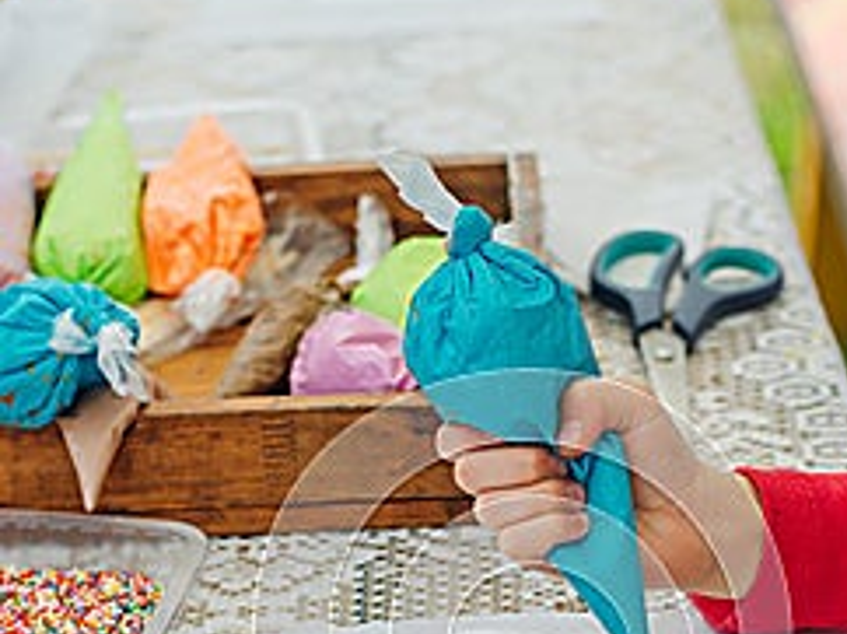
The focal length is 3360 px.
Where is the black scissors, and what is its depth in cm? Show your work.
Location: (694, 302)
Edges: (596, 299), (782, 271)
Span in pixels = sqrt((782 - 596)**2 + (299 - 271)**2) = 188 px
Actual span ~ 7.4 cm
Distance = focal length * actual span / span in pixels = 3360 * 7.4 / 188 = 132.3 cm
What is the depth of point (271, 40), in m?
1.648
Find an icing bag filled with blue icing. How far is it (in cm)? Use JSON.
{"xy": [516, 387], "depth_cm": 102.4}
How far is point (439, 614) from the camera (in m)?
1.136
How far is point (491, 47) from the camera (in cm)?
163.1
